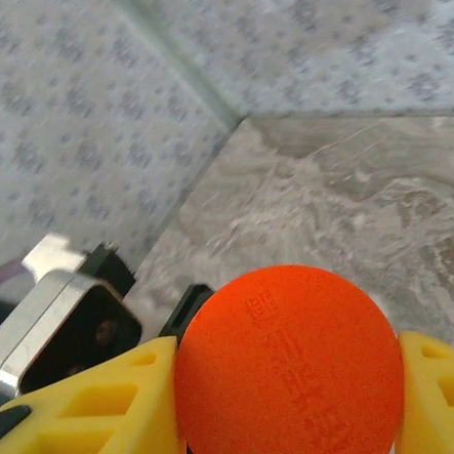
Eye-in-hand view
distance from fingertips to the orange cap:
0.8 inches.
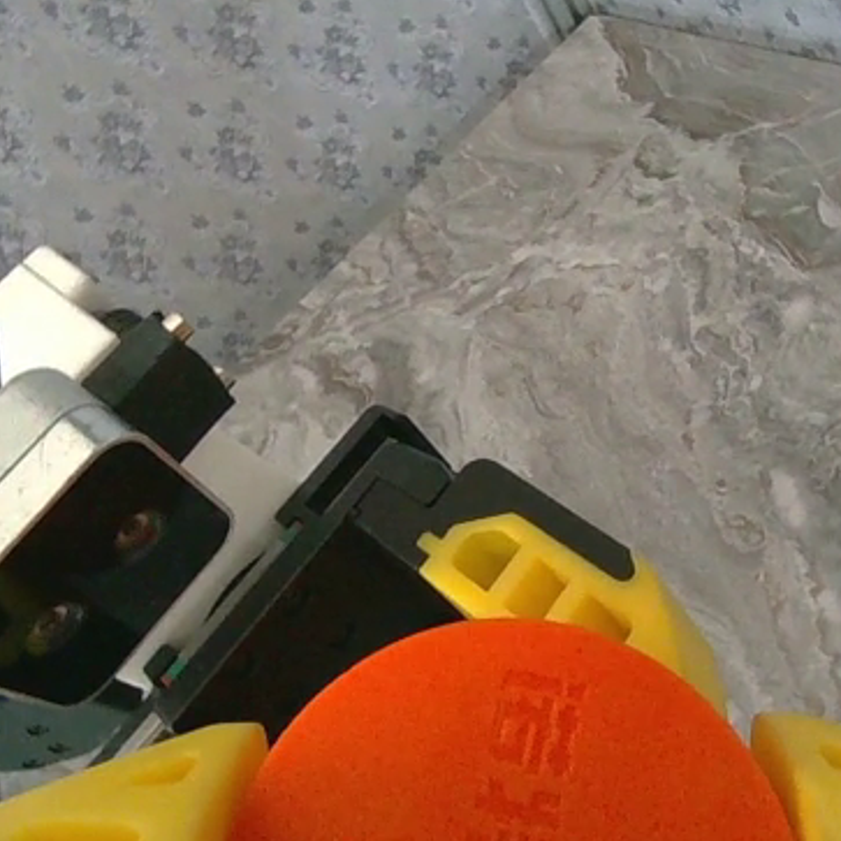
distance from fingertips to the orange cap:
0.5 inches.
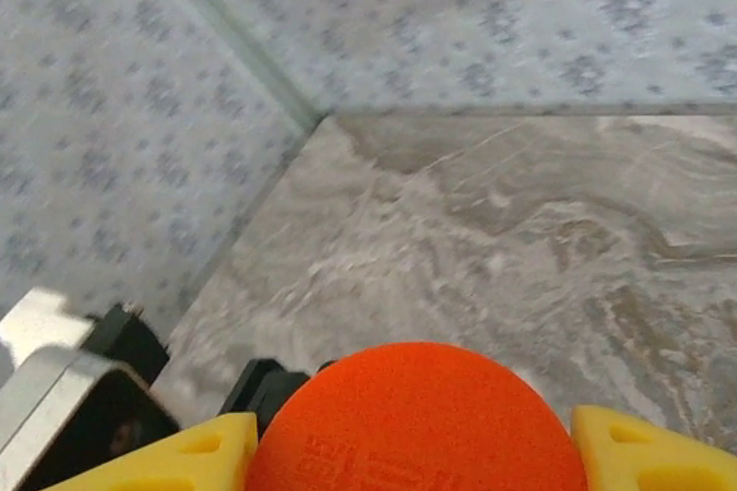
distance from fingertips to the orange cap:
0.4 inches.
